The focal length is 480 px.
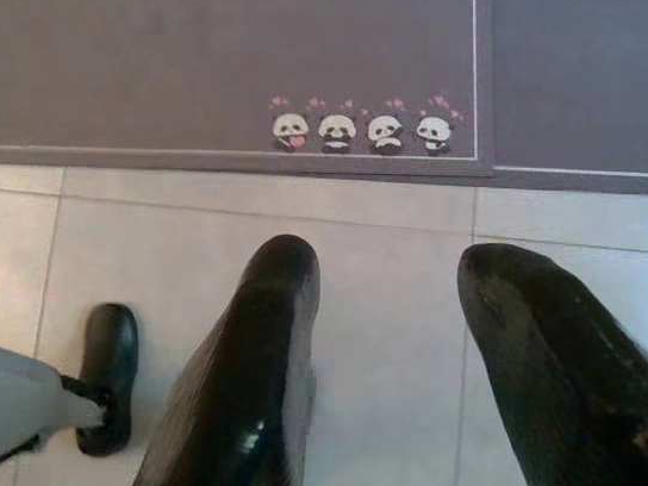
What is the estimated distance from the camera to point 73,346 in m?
0.646

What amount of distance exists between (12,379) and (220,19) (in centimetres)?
51.0

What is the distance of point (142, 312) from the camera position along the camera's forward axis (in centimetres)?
64.4

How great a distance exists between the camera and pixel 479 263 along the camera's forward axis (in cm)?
9.0

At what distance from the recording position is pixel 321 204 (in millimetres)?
638

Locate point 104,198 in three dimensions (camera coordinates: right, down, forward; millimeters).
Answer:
(-299, -61, 660)

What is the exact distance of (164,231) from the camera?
650mm

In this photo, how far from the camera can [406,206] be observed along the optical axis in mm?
632

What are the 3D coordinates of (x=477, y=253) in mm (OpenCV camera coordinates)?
(30, 2, 94)

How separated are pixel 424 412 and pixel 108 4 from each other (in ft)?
2.309

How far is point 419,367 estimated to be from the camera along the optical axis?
2.016ft

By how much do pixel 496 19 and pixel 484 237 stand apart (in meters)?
0.300

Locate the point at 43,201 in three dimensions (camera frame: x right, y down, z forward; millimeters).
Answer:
(-385, -56, 666)

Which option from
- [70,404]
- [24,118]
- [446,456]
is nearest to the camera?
[70,404]

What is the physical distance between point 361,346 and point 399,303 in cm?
7.4

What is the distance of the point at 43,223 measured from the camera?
26.13 inches

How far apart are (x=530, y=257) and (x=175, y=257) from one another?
60.9 centimetres

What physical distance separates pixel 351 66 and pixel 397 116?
9.2cm

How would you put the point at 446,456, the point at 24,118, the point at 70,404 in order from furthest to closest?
the point at 24,118 → the point at 446,456 → the point at 70,404

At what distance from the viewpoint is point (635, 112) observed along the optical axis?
62.9cm

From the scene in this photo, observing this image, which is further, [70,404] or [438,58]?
[438,58]

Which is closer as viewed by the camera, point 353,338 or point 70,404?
point 70,404
